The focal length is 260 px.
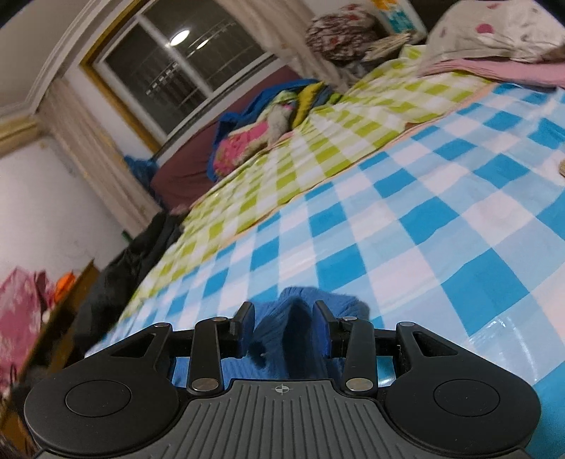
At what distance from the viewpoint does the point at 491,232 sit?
0.174 metres

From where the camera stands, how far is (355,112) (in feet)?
2.177

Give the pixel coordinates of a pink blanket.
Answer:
(494, 67)

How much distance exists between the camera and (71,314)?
3.577ft

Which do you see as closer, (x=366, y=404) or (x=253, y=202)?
(x=366, y=404)

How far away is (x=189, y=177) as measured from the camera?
82.39 inches

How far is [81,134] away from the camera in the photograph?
5.855ft

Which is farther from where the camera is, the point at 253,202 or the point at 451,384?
the point at 253,202

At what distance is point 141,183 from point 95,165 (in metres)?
0.519

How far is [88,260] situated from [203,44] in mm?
2122

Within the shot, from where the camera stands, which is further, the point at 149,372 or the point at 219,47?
the point at 219,47

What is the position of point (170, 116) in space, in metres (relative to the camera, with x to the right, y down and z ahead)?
(-1.066, -1.208, 2.116)

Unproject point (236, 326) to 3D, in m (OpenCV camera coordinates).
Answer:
(-0.018, 0.031, 0.097)

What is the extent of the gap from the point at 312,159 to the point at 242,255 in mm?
294

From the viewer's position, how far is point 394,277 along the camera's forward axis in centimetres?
22.4

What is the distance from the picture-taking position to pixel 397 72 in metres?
0.783

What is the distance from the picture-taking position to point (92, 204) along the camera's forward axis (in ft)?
6.725

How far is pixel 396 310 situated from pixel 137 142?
2.572 meters
